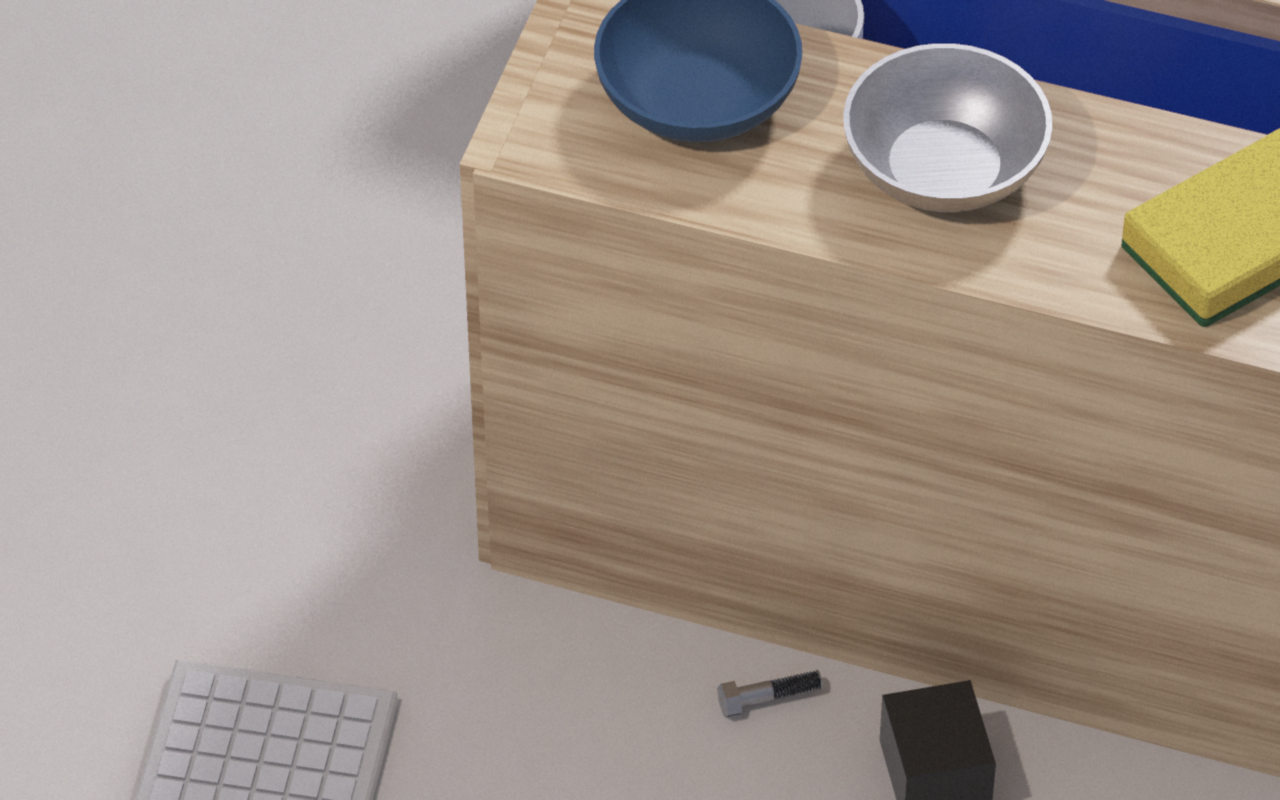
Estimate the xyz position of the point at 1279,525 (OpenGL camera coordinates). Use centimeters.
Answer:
(34.0, -6.7, -253.8)

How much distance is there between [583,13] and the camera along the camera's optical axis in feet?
8.54

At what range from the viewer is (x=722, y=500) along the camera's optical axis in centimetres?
267.9

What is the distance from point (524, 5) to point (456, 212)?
182 millimetres

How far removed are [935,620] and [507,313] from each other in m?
0.31

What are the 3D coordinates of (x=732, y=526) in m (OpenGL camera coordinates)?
(0.052, -0.071, -2.694)

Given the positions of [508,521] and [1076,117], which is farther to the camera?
[508,521]

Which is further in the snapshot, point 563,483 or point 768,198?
point 563,483

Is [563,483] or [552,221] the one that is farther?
[563,483]

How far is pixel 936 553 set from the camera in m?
2.65

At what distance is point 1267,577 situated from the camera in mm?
2574

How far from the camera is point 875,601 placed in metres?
2.71

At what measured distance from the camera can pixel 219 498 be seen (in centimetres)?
283.6

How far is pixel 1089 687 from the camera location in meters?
2.70

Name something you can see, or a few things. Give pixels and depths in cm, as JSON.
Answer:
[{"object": "bolt", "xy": [765, 691], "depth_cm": 272.9}, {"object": "bowl", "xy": [947, 126], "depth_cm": 254.5}]

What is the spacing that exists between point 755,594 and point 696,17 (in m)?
0.36

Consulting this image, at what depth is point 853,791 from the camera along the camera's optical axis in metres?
2.70

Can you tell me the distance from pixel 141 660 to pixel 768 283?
47.9cm
